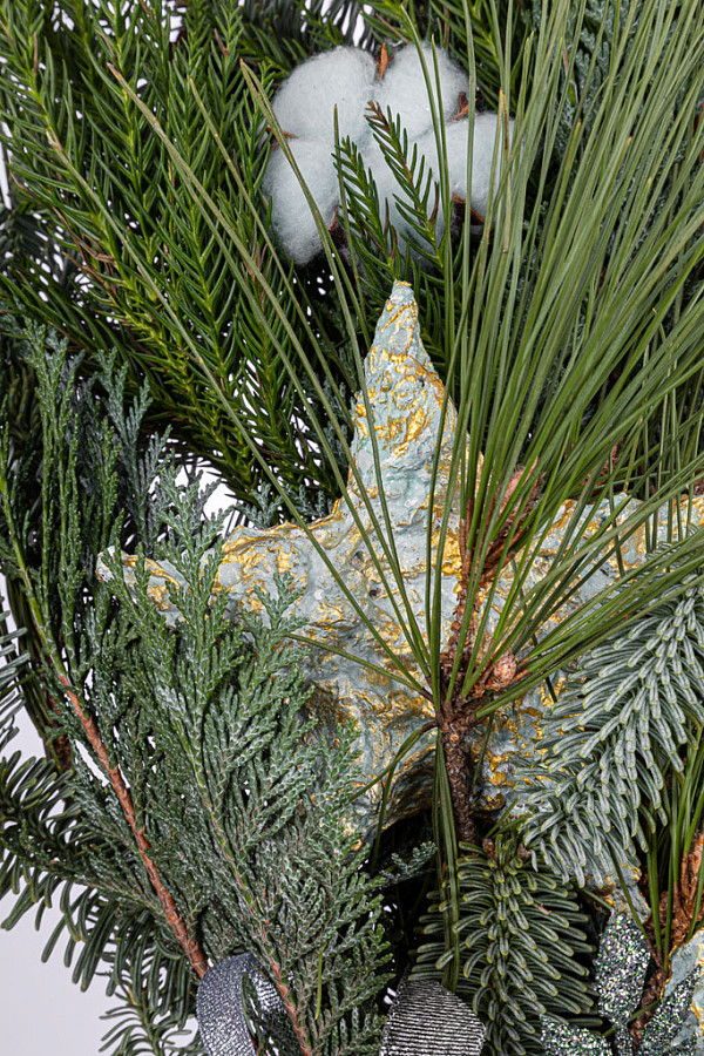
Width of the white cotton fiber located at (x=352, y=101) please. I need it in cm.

The white cotton fiber located at (x=352, y=101): about 8.2 centimetres.

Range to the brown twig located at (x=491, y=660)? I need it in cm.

About 40.0 centimetres from the camera.

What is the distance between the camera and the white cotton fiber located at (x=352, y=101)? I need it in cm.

It's roughly 48.5 centimetres from the lens.

